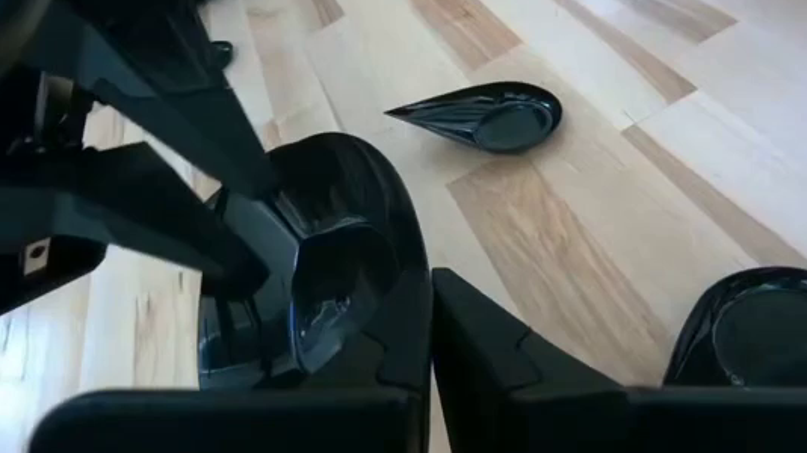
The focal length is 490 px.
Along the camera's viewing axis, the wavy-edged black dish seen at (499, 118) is 278 mm out.
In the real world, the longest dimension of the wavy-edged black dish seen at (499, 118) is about 95 mm.
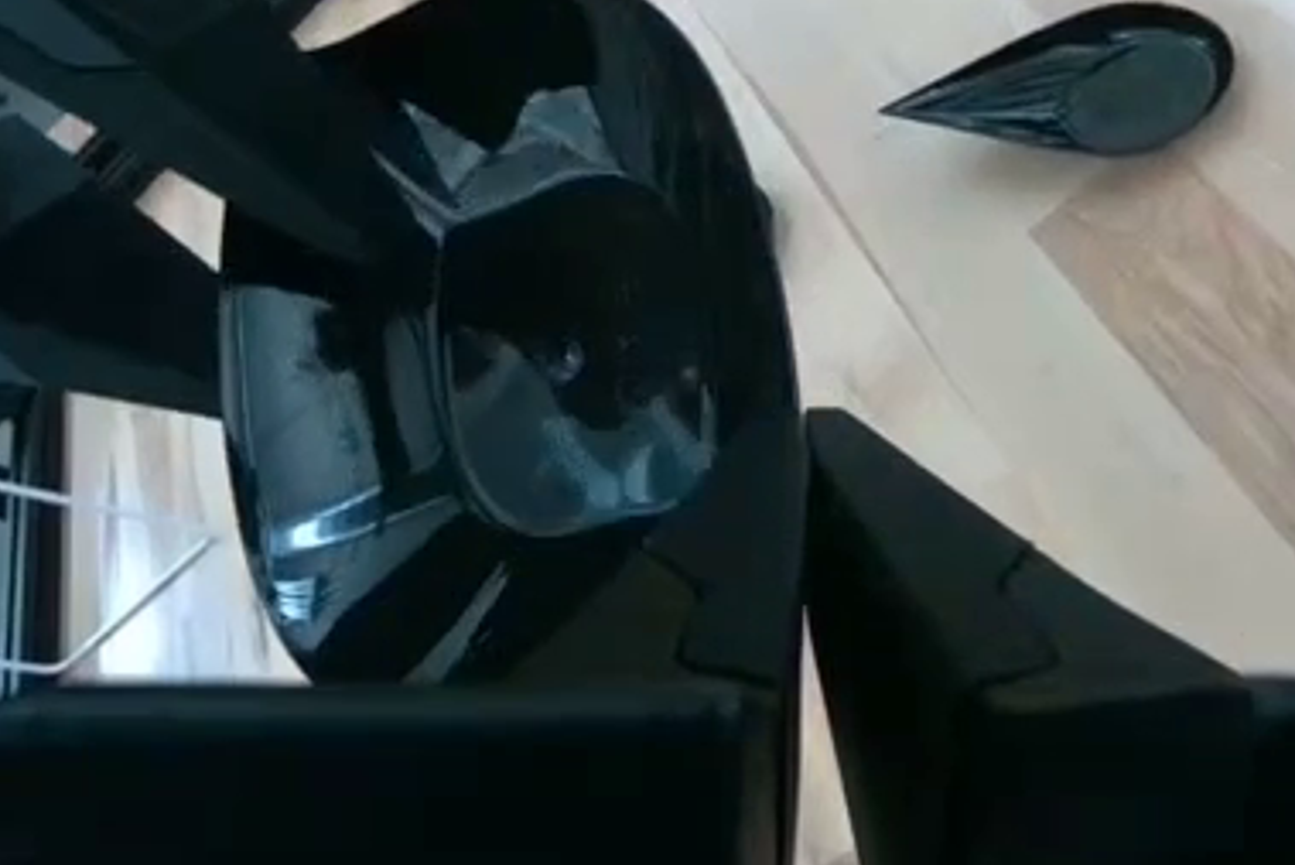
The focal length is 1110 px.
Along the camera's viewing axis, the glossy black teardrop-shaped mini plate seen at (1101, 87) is 323 mm out.
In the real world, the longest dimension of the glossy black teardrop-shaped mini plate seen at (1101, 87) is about 82 mm.
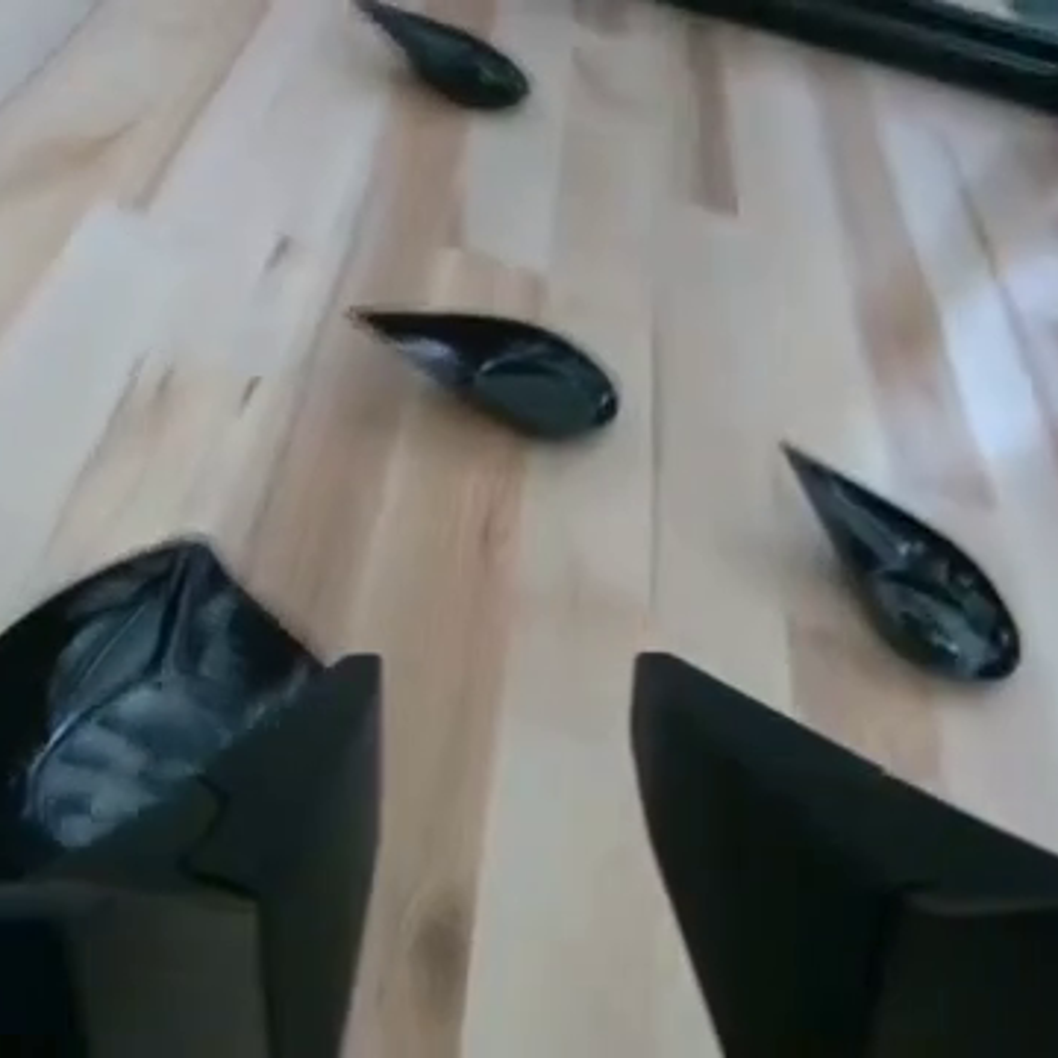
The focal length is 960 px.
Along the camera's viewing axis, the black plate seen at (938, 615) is 302 mm out.
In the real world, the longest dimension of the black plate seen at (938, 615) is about 93 mm.
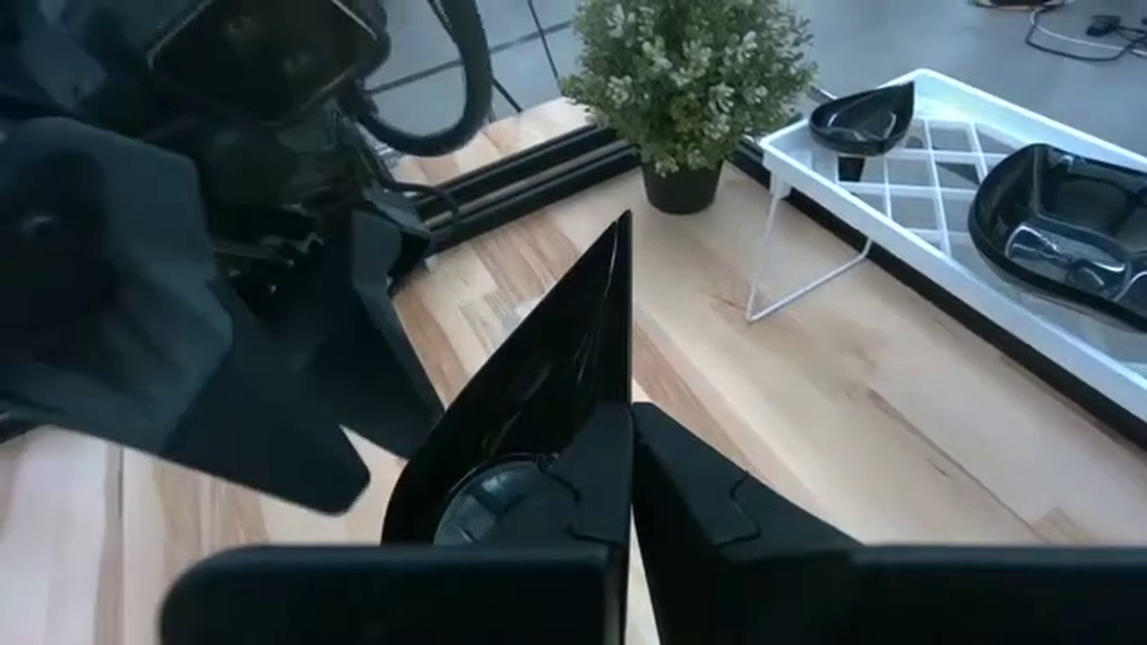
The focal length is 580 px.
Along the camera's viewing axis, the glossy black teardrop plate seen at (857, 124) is 325 mm out.
